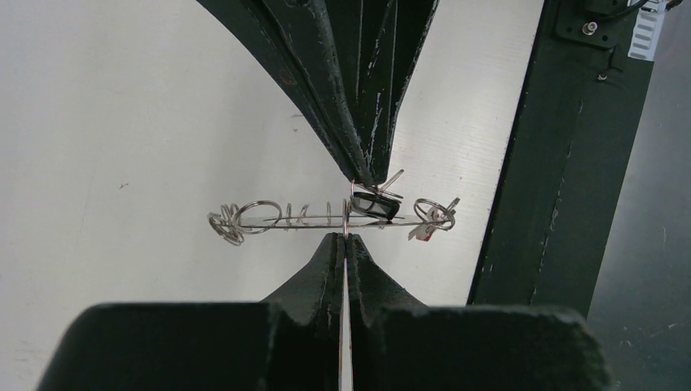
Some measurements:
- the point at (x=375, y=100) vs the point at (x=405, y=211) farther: point at (x=405, y=211)
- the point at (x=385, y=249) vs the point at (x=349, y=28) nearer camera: point at (x=349, y=28)
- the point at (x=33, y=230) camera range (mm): 405
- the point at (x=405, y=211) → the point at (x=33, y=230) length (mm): 429
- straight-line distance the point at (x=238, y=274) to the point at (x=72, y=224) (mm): 201
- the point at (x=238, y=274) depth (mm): 401
